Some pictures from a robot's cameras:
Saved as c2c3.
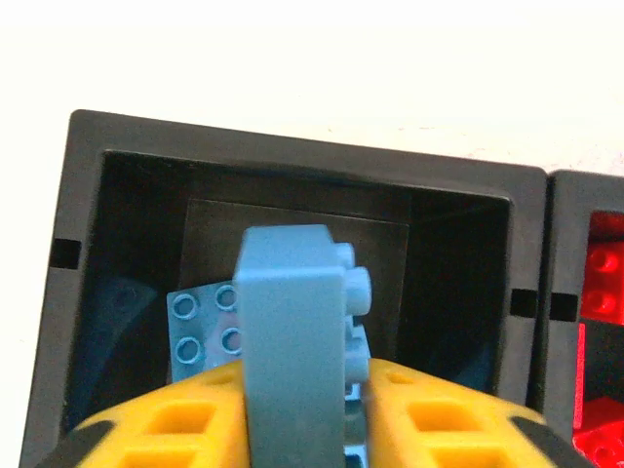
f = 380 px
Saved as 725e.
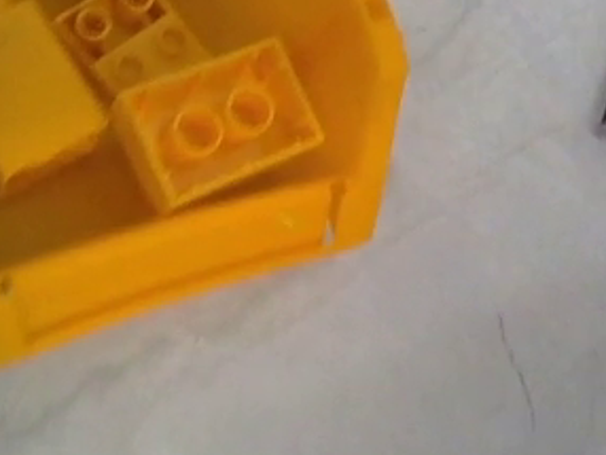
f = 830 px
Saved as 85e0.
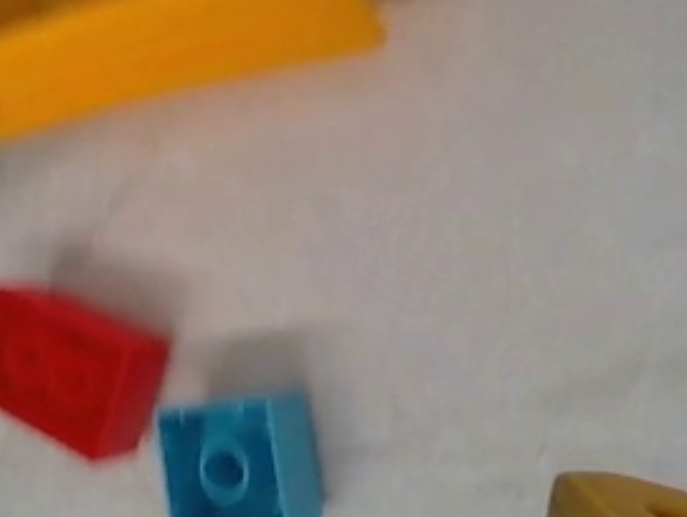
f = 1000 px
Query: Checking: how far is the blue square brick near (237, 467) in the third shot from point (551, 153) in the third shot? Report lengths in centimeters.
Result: About 10.4 centimetres
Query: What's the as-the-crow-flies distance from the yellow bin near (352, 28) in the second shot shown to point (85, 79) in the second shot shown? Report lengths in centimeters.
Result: About 8.0 centimetres
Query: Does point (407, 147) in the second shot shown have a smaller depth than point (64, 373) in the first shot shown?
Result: Nope
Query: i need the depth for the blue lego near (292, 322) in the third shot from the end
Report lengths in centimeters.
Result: About 6.6 centimetres
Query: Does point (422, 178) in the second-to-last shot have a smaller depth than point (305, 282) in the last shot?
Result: Nope
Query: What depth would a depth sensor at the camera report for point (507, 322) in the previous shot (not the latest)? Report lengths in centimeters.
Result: About 30.3 centimetres
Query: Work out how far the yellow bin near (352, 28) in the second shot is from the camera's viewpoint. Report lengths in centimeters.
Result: About 21.7 centimetres
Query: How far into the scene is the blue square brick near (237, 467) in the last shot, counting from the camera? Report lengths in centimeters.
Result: About 24.4 centimetres
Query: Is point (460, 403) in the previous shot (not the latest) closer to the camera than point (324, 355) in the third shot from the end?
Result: Nope
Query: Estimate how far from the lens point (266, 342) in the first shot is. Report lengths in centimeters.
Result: About 6.7 centimetres
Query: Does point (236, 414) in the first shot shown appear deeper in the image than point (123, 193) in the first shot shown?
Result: Nope
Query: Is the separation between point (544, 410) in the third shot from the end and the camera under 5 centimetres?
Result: Nope
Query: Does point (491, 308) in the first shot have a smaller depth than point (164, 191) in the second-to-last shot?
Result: Yep
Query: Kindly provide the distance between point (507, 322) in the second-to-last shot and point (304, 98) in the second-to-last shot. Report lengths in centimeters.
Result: About 12.6 centimetres
